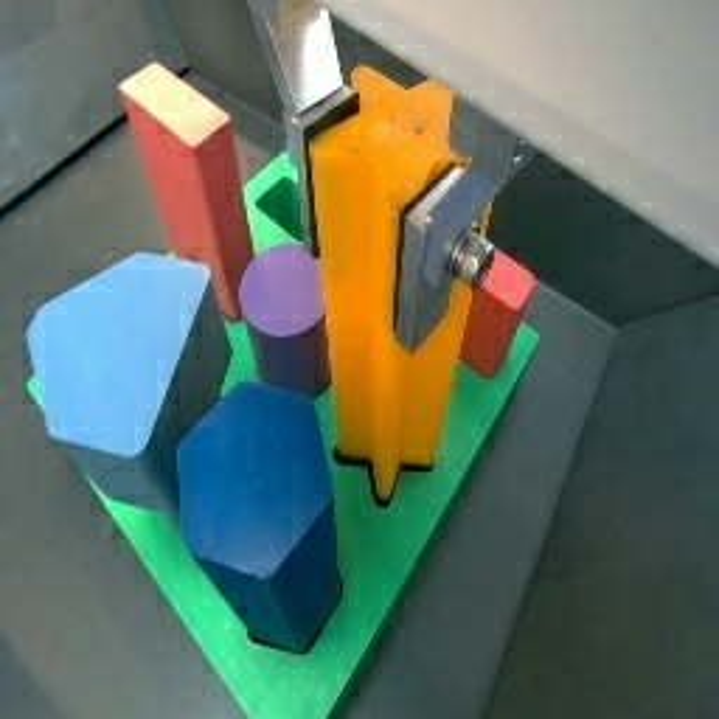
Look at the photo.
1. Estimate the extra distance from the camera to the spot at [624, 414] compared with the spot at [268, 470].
The spot at [624, 414] sits 15.2 centimetres further back.
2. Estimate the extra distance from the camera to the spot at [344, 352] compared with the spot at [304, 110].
The spot at [344, 352] sits 4.7 centimetres further back.
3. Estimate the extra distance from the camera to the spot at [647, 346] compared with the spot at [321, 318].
The spot at [647, 346] sits 8.2 centimetres further back.
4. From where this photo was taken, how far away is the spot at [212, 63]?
Its depth is about 47.9 centimetres.
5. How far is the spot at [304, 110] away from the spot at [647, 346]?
I'd say 28.9 centimetres.
